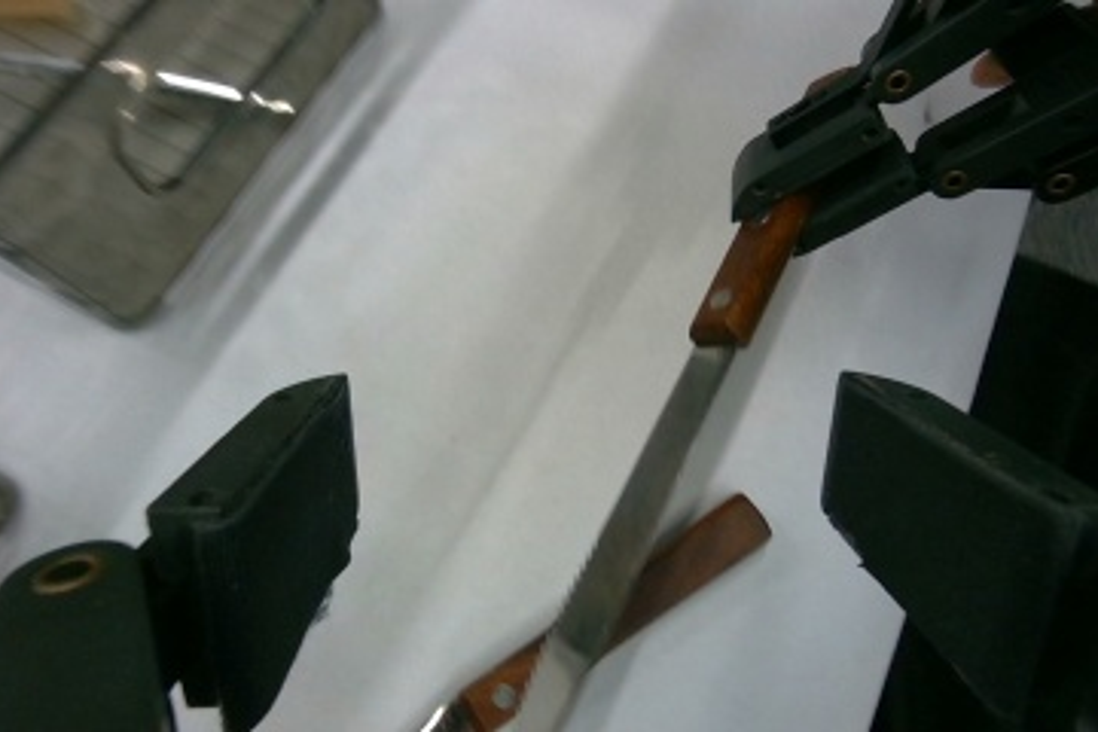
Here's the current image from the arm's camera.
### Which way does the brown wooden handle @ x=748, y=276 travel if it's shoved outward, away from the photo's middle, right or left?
right

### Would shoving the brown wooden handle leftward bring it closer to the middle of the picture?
yes

